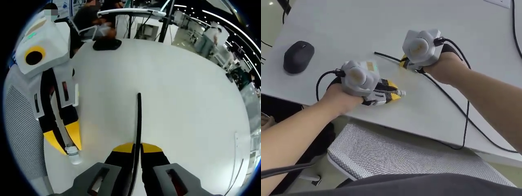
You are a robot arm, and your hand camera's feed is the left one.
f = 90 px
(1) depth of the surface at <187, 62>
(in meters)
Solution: It's about 0.260 m away.
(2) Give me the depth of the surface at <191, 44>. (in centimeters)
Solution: It's roughly 249.7 cm from the lens.
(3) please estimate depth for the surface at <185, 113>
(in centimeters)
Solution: 15.6 cm from the camera.
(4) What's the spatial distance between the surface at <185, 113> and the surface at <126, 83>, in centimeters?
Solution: I'd say 14.0 cm.
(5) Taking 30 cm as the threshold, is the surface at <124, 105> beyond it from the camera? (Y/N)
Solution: N.
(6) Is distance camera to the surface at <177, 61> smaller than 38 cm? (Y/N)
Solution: Y.
